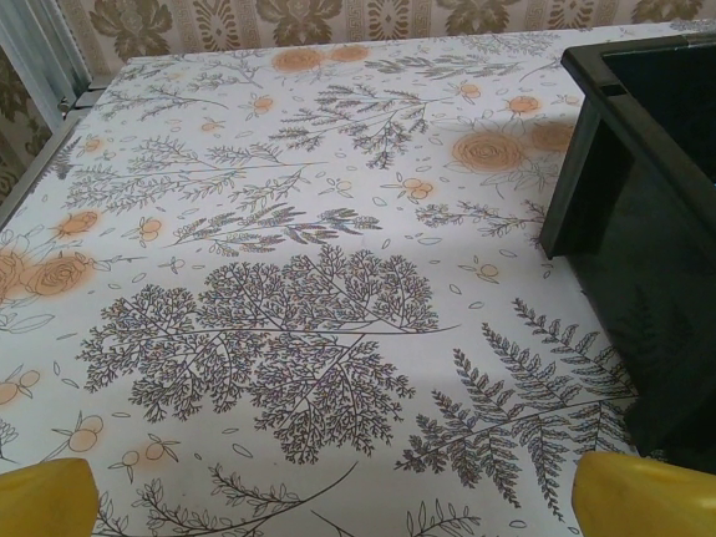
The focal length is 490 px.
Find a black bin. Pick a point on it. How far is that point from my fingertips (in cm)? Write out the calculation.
Where the fingertips would meet: pixel (334, 477), depth ≈ 9.4 cm
Black bin: pixel (633, 218), depth ≈ 16.2 cm
Forward = object depth - fingertip depth = 16.2 - 9.4 = 6.8 cm
Right of the fingertips ≈ 10.2 cm
Down from the fingertips ≈ -6.2 cm
Total distance = √(forward² + right² + down²) = √(6.8² + 10.2² + (-6.2)²) = 13.7 cm
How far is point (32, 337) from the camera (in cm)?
22.2
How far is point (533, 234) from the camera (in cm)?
23.1
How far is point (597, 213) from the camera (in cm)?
18.6
